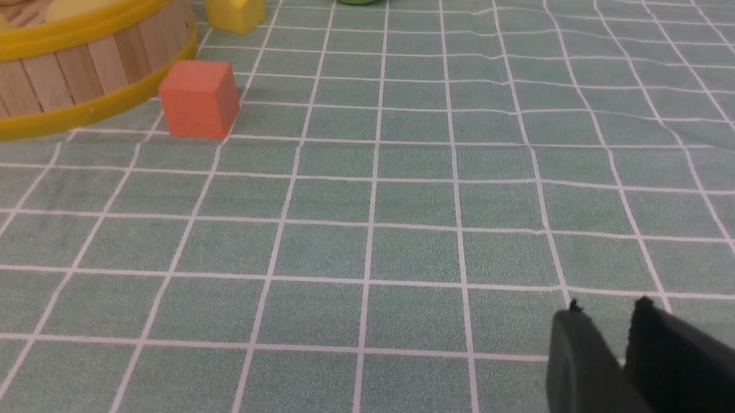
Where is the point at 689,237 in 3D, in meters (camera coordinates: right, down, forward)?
(0.175, 0.017, 0.312)

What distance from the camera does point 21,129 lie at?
372 mm

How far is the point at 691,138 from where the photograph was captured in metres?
0.382

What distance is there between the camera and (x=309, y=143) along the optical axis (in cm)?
38.1

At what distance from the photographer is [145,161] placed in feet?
1.193

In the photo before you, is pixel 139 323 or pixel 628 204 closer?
pixel 139 323

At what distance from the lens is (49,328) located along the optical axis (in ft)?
0.885

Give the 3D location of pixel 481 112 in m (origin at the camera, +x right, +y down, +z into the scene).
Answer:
(0.082, -0.067, 0.409)

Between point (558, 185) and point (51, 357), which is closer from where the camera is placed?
point (51, 357)

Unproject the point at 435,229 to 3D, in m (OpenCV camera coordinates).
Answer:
(0.038, 0.013, 0.319)

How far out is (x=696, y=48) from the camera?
478mm

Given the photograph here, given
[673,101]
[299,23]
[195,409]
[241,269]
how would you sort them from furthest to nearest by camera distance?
1. [299,23]
2. [673,101]
3. [241,269]
4. [195,409]

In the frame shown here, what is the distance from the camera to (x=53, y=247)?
1.012 feet

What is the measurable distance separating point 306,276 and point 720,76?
368 mm

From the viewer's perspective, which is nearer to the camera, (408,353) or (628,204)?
(408,353)

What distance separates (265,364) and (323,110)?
8.26 inches

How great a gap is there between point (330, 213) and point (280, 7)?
29.9 centimetres

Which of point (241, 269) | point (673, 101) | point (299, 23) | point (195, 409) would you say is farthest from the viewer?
point (299, 23)

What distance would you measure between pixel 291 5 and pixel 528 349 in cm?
41.9

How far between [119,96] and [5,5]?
10.8 cm

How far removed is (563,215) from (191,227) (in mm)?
211

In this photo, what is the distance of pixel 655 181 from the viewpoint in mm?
348

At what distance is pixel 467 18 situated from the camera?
0.529 m
